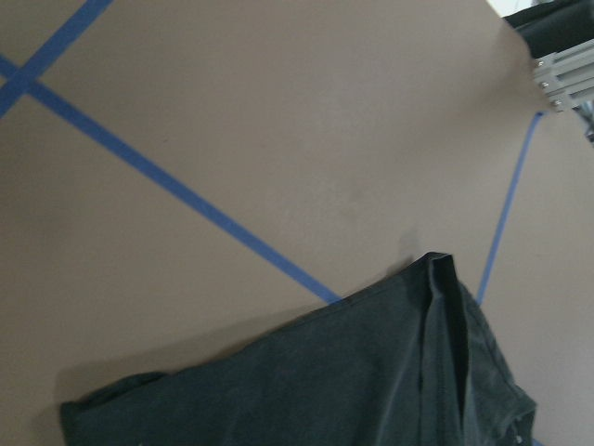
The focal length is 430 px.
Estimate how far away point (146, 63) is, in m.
0.275
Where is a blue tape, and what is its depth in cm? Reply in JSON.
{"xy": [42, 93], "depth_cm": 24.2}
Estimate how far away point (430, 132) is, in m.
0.412
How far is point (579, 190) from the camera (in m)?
0.557
